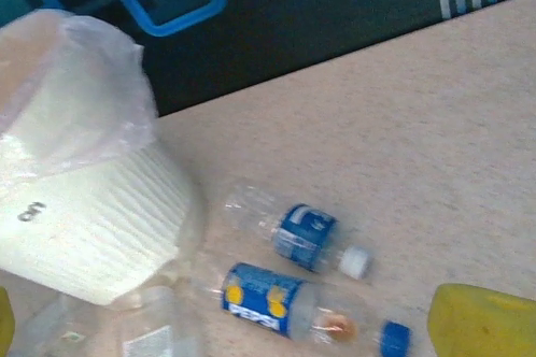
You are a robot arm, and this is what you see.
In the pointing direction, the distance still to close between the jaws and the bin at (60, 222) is 24.6 cm.
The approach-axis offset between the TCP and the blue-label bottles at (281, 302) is 21.8 cm.
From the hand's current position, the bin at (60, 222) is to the left.
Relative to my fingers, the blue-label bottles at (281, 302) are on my right.
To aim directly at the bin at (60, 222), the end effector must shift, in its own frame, down.
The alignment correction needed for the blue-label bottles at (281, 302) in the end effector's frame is 6.1 cm to the right and 22.6 cm down.
